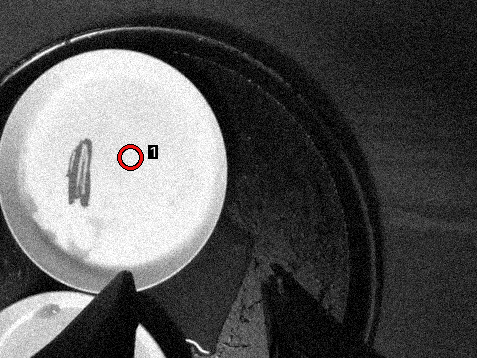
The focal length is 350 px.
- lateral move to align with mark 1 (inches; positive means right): -2
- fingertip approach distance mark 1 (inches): 7
